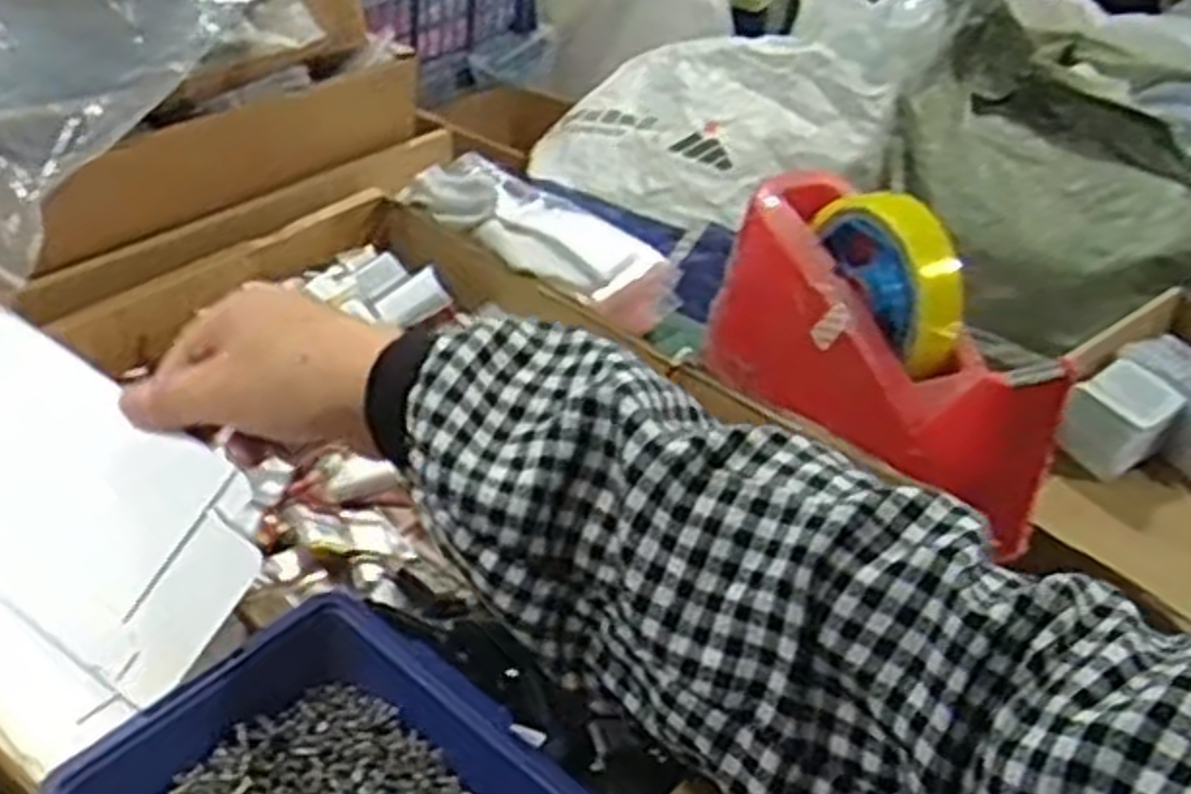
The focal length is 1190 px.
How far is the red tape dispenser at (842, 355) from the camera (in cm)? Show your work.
Edge pixels: (735, 234), (1057, 437)
True span ~ 17.7 cm
Span in the image = sqrt((1057 - 735)**2 + (437 - 234)**2) = 381 px
Distance = focal length * true span / span in the image = 1190 * 17.7 / 381 = 55.3 cm
